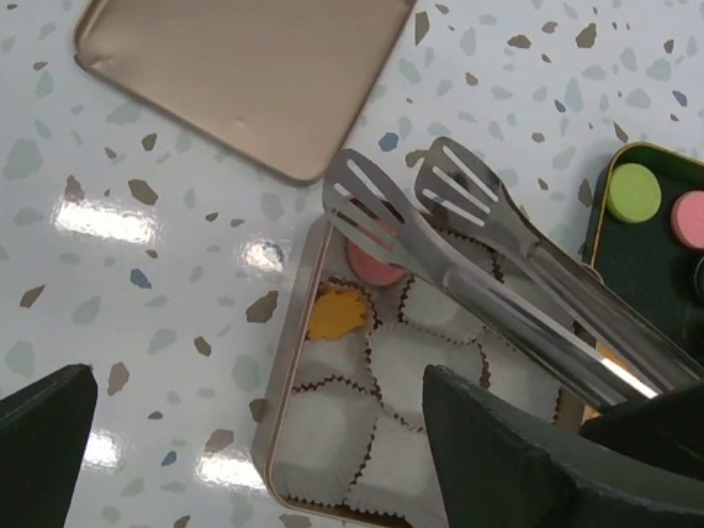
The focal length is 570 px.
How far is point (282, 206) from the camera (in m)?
0.38
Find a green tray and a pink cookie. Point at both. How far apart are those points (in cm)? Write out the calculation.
Green tray: at (639, 258), depth ≈ 42.0 cm
Pink cookie: at (697, 215), depth ≈ 42.3 cm
Gap in the image plane ≈ 5.7 cm
Depth gap = 42.3 − 42.0 = 0.3 cm
Distance = √(gap in the image plane² + depth gap²) = √(5.7² + 0.3²) = 5.7 cm
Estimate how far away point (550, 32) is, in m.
0.43
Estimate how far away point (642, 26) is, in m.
0.44
